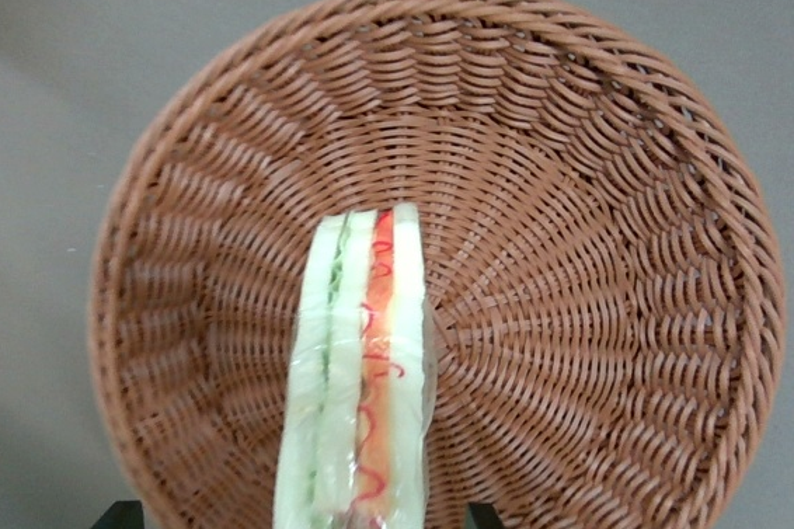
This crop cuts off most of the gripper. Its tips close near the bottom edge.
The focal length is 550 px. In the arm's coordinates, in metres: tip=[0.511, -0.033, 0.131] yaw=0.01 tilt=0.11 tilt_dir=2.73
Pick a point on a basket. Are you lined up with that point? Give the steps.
Basket: at (570, 274)
Going straight down, the gripper lands at: (313, 497)
Error right in the image: about 0.108 m
Error up in the image: about 0.068 m
Image right, in the arm's axes = (cos(yaw), sin(yaw)) = (cos(0.01), sin(0.01)) = (1.000, 0.010)
Image up, in the arm's axes = (-sin(yaw), cos(yaw)) = (-0.010, 1.000)
Move = error right * image right + error up * image up = 0.108 * (1.000, 0.010) + 0.068 * (-0.010, 1.000) = (0.107, 0.069) m
New position = tip + move = (0.511, -0.033) + (0.107, 0.069) = (0.618, 0.036) m
Distance to move = sqrt(0.107^2 + 0.069^2) = 0.127 m
Lined up (within 0.02 m)? 0.127 >= 0.02, so no
